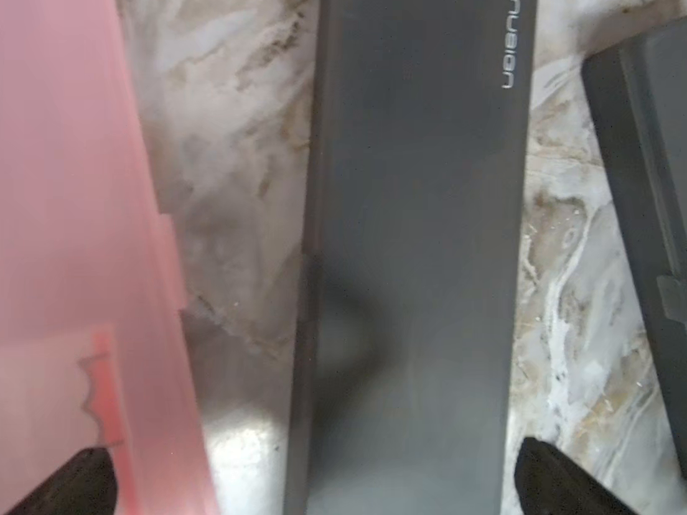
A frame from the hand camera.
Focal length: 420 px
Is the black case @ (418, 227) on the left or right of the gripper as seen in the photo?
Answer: Relative to the gripper, the black case @ (418, 227) is on the right.
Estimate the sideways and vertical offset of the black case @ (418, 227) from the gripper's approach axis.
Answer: The alignment correction needed for the black case @ (418, 227) in the end effector's frame is 3.0 centimeters to the right and 3.2 centimeters up.
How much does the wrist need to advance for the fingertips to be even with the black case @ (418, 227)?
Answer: The approach depth from the fingertips to the black case @ (418, 227) is about 4.9 centimeters.
